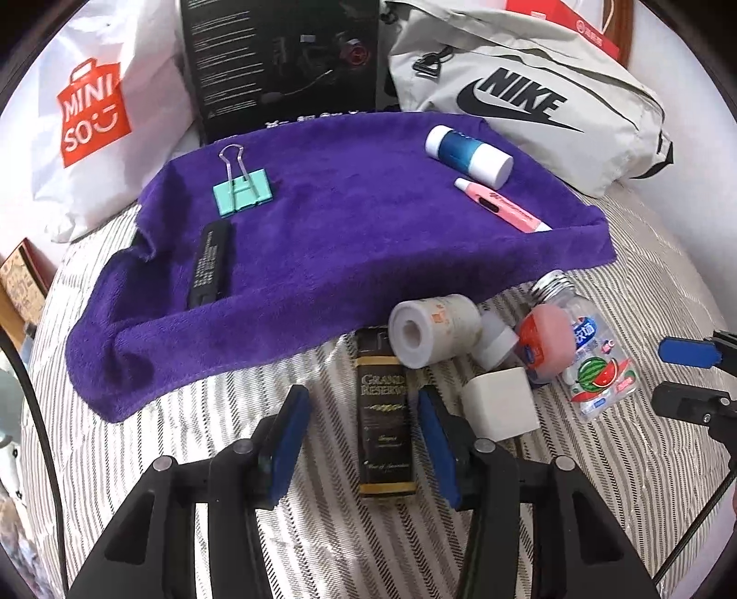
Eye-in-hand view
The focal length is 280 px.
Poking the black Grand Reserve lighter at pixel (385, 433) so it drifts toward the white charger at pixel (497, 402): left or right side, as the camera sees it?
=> Left.
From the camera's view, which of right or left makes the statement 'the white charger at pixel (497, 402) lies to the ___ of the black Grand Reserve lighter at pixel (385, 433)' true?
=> Right.
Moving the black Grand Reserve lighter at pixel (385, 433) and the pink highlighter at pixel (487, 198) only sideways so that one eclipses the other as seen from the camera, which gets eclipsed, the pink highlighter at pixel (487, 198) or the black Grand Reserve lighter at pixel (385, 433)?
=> The pink highlighter.
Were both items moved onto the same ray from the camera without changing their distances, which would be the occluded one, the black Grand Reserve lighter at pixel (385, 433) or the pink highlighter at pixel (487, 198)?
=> The pink highlighter.
